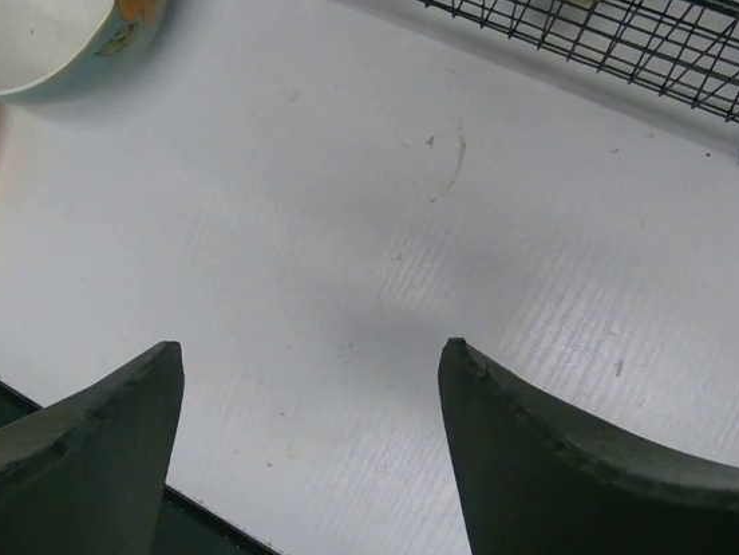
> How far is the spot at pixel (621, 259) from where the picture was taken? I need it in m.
About 0.282 m.
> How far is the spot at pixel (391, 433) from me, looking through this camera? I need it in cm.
Its depth is about 29.9 cm.
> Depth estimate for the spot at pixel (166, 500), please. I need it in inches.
About 12.7 in.
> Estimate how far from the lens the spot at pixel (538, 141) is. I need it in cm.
I'd say 28.8 cm.
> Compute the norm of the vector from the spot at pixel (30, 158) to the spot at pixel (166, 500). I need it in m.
Estimated: 0.223 m.
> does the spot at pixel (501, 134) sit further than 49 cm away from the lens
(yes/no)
No.
